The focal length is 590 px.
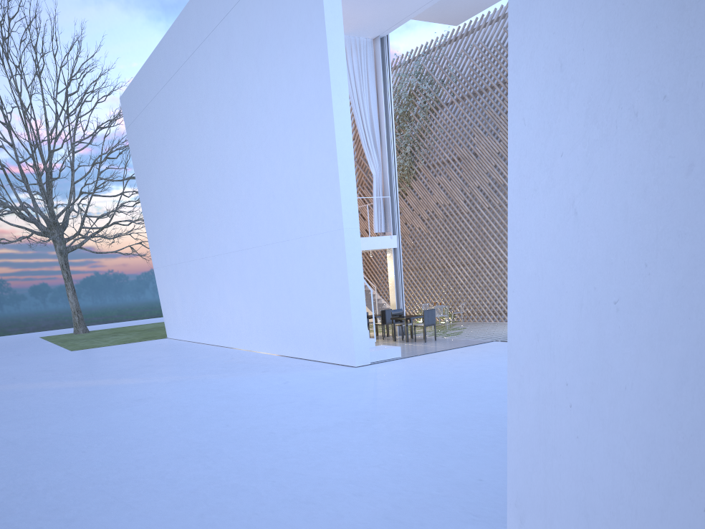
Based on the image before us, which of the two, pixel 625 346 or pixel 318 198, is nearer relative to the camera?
pixel 625 346

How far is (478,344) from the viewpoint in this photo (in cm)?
748

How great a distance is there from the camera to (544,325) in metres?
1.78

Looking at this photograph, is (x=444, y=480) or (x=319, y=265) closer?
(x=444, y=480)

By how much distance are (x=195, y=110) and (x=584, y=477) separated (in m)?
8.90

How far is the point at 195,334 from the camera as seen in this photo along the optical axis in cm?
1127

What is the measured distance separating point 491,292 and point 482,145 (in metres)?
2.10

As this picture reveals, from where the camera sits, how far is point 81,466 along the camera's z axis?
3.53 m

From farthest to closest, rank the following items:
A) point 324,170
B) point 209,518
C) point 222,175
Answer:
point 222,175 → point 324,170 → point 209,518

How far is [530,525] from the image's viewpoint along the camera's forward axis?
5.91ft

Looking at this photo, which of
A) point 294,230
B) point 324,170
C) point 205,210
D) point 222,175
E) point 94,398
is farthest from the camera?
point 205,210

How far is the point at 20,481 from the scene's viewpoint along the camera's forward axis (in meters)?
3.32

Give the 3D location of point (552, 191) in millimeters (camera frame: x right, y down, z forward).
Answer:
(536, -180, 1765)

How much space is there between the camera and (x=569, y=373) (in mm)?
1693

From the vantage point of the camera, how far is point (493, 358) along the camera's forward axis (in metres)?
6.31

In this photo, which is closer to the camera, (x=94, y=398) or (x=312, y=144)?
(x=94, y=398)

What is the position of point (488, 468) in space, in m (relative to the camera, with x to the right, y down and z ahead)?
(0.69, 0.96, 2.82)

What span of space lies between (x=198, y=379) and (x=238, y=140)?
10.6ft

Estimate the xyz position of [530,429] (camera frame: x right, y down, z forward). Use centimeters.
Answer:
(56, 49, 181)

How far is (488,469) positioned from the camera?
2.80 m

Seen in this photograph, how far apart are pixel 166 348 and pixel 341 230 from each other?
562 centimetres

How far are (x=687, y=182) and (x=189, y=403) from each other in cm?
463

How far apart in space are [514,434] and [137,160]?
11.9 m
